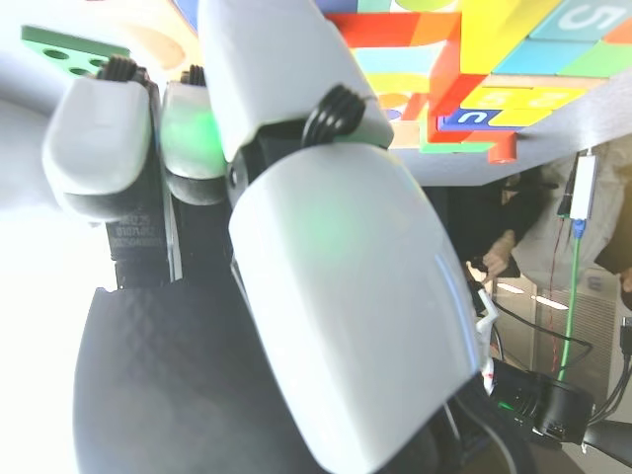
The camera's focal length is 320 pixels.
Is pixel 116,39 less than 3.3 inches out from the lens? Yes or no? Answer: no
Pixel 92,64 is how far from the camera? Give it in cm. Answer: I'd say 18.9 centimetres.
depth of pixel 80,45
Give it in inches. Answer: 6.8 inches, roughly.
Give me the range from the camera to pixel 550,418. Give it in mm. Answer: I'd estimate 332 millimetres.
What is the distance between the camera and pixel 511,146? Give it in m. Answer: Estimated at 0.357 metres.
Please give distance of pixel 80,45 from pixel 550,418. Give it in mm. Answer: It's about 523 millimetres.
